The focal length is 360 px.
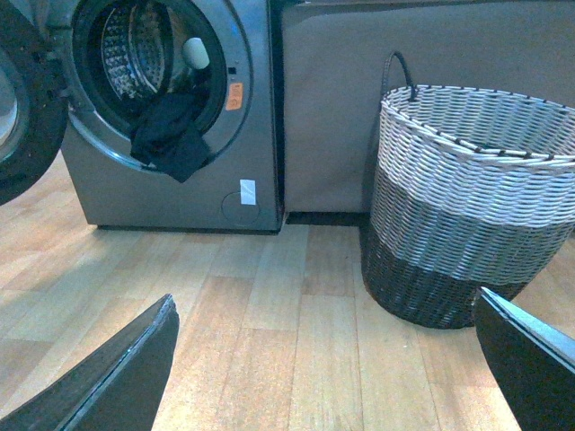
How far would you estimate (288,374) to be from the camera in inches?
27.14

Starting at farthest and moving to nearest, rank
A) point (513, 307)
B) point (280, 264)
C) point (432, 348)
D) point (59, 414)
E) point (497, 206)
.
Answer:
1. point (280, 264)
2. point (432, 348)
3. point (497, 206)
4. point (513, 307)
5. point (59, 414)

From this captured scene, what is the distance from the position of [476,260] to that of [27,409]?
0.710 metres

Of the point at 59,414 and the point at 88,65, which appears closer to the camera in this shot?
the point at 59,414

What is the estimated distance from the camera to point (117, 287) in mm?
914

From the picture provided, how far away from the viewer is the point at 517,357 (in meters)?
0.083

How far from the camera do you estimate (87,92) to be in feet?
2.849

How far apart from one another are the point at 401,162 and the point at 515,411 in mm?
624

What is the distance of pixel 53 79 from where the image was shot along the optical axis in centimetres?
83.9

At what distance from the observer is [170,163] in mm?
908

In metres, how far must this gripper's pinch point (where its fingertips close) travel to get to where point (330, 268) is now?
0.881

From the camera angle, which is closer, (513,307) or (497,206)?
(513,307)

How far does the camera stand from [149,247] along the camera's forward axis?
1.050 m

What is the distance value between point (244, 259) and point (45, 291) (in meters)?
0.518

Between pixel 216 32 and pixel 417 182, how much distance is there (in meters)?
0.547

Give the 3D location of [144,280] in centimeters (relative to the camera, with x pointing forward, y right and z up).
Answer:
(93.3, -37.6, -15.9)

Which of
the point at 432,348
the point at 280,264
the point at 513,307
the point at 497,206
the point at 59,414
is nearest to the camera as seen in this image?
the point at 59,414

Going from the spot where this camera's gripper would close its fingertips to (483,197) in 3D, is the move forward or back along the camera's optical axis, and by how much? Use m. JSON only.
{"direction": "forward", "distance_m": 0.489}

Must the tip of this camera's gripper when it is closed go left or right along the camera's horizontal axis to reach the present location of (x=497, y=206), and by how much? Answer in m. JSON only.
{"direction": "right", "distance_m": 0.339}

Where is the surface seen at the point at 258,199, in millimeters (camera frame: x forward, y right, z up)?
(998, -82, 56)

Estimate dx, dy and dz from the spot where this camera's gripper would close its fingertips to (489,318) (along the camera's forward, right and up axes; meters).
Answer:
(-0.008, 0.044, -0.003)

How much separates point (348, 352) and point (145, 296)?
1.664 ft

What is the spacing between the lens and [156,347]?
8.6 centimetres

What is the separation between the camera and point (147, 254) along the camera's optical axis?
1019 millimetres

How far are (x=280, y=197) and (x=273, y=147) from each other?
19.2 cm

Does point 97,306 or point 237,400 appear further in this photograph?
point 97,306

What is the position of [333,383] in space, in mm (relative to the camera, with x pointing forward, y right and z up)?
(670, 87, -309)
